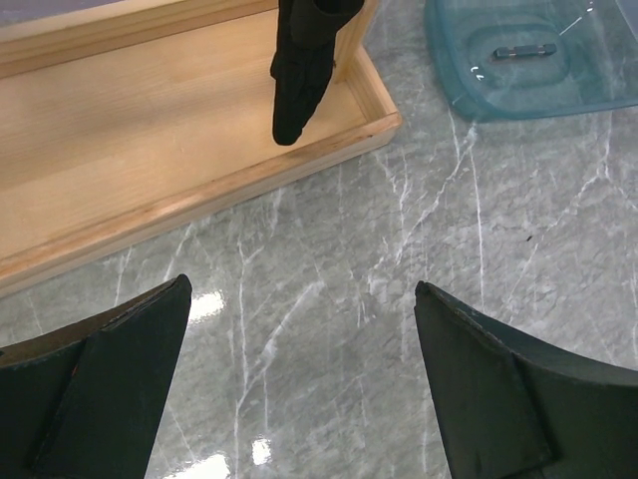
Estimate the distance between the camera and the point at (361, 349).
about 16.9 inches
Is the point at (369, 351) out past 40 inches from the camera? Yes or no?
no
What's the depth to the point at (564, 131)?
about 22.0 inches
